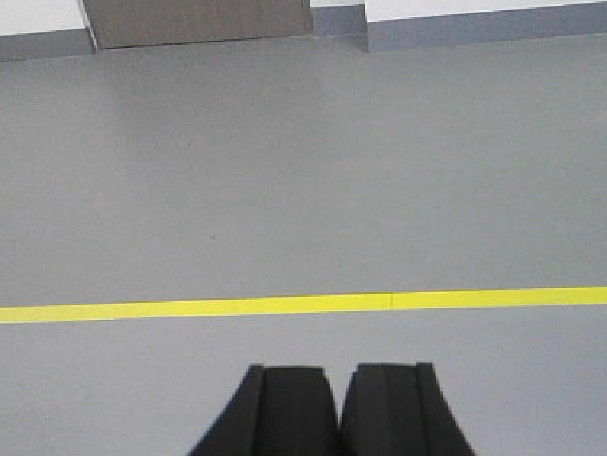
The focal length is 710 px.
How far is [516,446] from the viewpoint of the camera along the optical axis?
1.145 metres

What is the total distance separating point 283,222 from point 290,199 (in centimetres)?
10.9

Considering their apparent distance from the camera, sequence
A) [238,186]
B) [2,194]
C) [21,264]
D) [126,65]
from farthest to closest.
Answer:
[126,65] → [2,194] → [238,186] → [21,264]

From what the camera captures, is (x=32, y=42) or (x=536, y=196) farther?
(x=32, y=42)

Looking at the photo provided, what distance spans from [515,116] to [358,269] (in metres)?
0.806

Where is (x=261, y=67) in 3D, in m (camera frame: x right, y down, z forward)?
(-0.154, -0.593, 2.671)

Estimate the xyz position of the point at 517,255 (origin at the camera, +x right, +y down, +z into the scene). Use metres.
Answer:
(0.466, 0.060, 1.546)

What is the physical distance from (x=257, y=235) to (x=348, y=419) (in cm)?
166.3

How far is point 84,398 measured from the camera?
1392mm

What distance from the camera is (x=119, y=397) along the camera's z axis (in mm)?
1377

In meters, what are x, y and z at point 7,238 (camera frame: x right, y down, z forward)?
(-0.765, 0.027, 1.925)

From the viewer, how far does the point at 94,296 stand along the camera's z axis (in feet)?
5.436

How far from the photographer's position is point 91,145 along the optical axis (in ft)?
7.615

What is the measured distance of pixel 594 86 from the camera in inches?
84.98

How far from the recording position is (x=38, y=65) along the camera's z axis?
9.893 ft

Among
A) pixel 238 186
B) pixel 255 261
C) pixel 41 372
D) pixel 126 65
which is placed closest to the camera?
pixel 41 372

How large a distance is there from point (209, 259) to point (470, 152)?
76.5 cm

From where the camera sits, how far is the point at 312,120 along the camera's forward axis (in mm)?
2244

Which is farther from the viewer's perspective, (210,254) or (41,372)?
(210,254)

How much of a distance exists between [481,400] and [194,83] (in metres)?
1.774

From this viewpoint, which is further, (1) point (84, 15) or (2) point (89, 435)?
(1) point (84, 15)

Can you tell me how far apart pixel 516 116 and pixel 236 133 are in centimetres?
84.2

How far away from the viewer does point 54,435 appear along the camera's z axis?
4.354 feet
